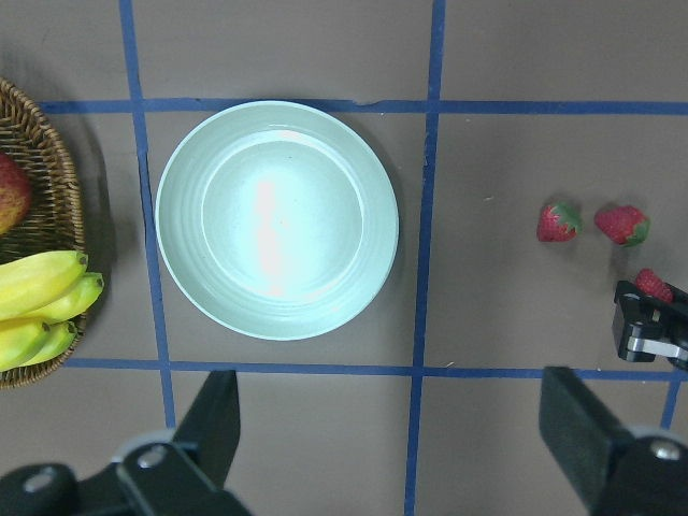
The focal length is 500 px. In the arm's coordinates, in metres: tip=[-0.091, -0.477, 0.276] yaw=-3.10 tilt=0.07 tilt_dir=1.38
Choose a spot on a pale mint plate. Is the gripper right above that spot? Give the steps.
Pale mint plate: pixel (277, 217)
Where the gripper would land: (378, 216)
Offset right in the picture ≈ -0.085 m
Offset up in the picture ≈ -0.001 m
Picture right, in the arm's axes = (cos(yaw), sin(yaw)) = (cos(-3.10), sin(-3.10)) = (-0.999, -0.042)
Picture up, in the arm's axes = (-sin(yaw), cos(yaw)) = (0.042, -0.999)
Move = offset right × picture right + offset up × picture up = -0.085 × (-0.999, -0.042) + (-0.001) × (0.042, -0.999) = (0.085, 0.005) m
Target = tip + move = (-0.091, -0.477) + (0.085, 0.005) = (-0.006, -0.472) m
Length of the move = √(0.085² + 0.005²) = 0.085 m
Lined up (within 0.02 m)? 0.085 ≥ 0.02, so no
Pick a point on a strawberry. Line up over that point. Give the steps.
Strawberry: pixel (625, 225)
Where the gripper would land: (378, 216)
Offset right in the picture ≈ 0.192 m
Offset up in the picture ≈ -0.006 m
Picture right, in the arm's axes = (cos(yaw), sin(yaw)) = (cos(-3.10), sin(-3.10)) = (-0.999, -0.042)
Picture up, in the arm's axes = (-sin(yaw), cos(yaw)) = (0.042, -0.999)
Move = offset right × picture right + offset up × picture up = 0.192 × (-0.999, -0.042) + (-0.006) × (0.042, -0.999) = (-0.192, -0.002) m
Target = tip + move = (-0.091, -0.477) + (-0.192, -0.002) = (-0.283, -0.479) m
Length of the move = √((-0.192)² + (-0.002)²) = 0.192 m
Lined up already (within 0.02 m)? 0.192 ≥ 0.02, so no
